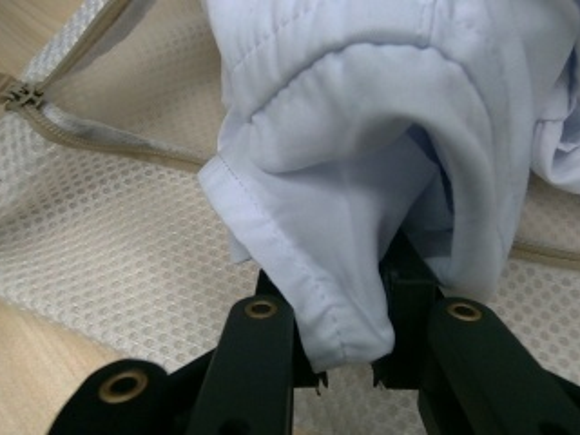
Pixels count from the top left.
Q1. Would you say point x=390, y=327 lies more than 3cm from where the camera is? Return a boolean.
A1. true

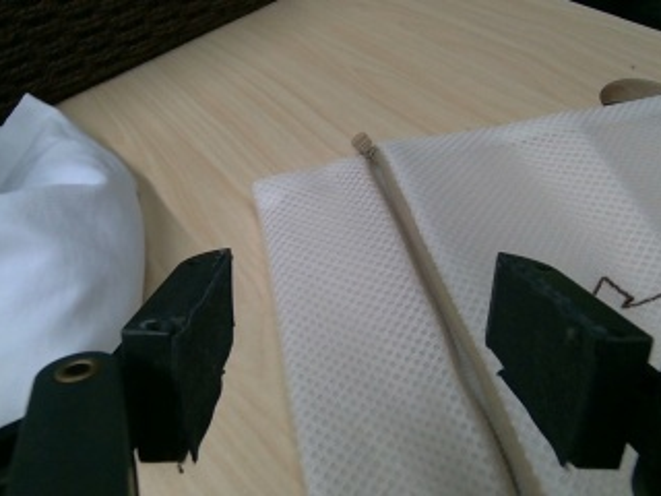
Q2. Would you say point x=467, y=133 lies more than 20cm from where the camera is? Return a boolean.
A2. true

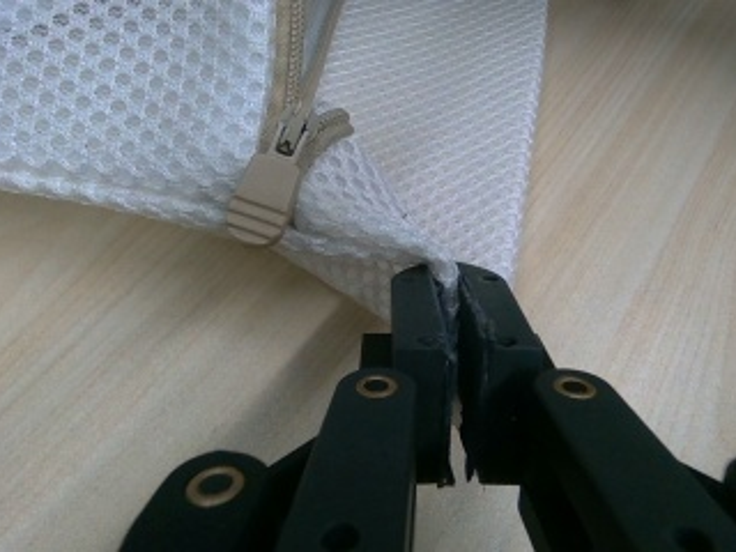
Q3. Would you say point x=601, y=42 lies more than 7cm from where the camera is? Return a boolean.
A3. true

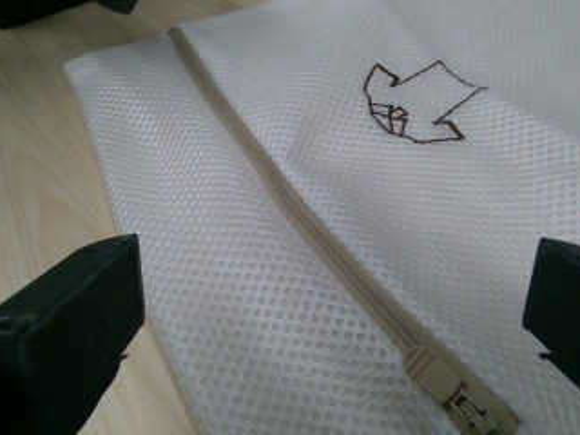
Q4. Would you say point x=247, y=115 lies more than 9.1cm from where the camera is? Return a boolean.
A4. true

